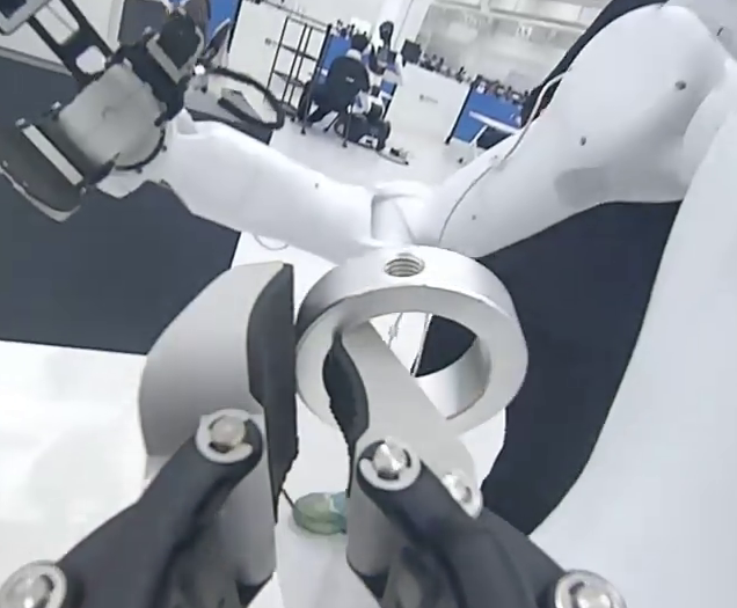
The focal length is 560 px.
Taking depth into account, pixel (x=22, y=500) and pixel (x=497, y=592) are 0.5m apart.
Of pixel (x=497, y=592) and pixel (x=22, y=500), the camera is closer to pixel (x=497, y=592).
The z-distance from the camera to pixel (x=239, y=39) is 6.4m.
Measured from the camera, the farther of pixel (x=403, y=65) and pixel (x=43, y=373) is pixel (x=403, y=65).
The estimated distance from pixel (x=239, y=39) to pixel (x=389, y=132) is 2.1m.
A straight line from pixel (x=403, y=65) to pixel (x=43, y=373) would be 6.6m long.
From where the picture was taken, pixel (x=370, y=152) is about 6.5m away.
